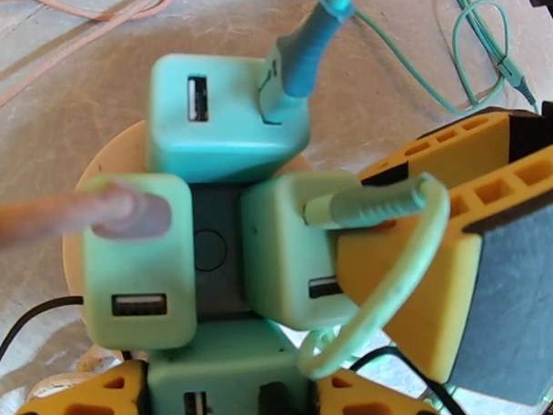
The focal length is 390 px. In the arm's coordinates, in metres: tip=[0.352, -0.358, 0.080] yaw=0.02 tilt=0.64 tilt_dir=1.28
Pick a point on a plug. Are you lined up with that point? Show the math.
Plug: pixel (205, 373)
Where the gripper would land if lowered straight down: (231, 374)
Error right in the image ≈ -0.010 m
Error up in the image ≈ 0.005 m
Image right, in the arm's axes = (cos(yaw), sin(yaw)) = (cos(0.02), sin(0.02)) = (1.000, 0.020)
Image up, in the arm's axes = (-sin(yaw), cos(yaw)) = (-0.020, 1.000)
Move = error right × image right + error up × image up = -0.010 × (1.000, 0.020) + 0.005 × (-0.020, 1.000) = (-0.010, 0.005) m
Target = tip + move = (0.352, -0.358) + (-0.010, 0.005) = (0.342, -0.353) m
Length of the move = √((-0.010)² + 0.005²) = 0.011 m
Lined up (within 0.02 m)? 0.011 < 0.02, so yes
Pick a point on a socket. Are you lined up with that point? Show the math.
Socket: pixel (207, 246)
Where the gripper would land if lowered straight down: (231, 374)
Error right in the image ≈ -0.002 m
Error up in the image ≈ 0.033 m
Image right, in the arm's axes = (cos(yaw), sin(yaw)) = (cos(0.02), sin(0.02)) = (1.000, 0.020)
Image up, in the arm's axes = (-sin(yaw), cos(yaw)) = (-0.020, 1.000)
Move = error right × image right + error up × image up = -0.002 × (1.000, 0.020) + 0.033 × (-0.020, 1.000) = (-0.003, 0.033) m
Target = tip + move = (0.352, -0.358) + (-0.003, 0.033) = (0.349, -0.325) m
Length of the move = √((-0.003)² + 0.033²) = 0.033 m
Lined up (within 0.02 m)? 0.033 ≥ 0.02, so no
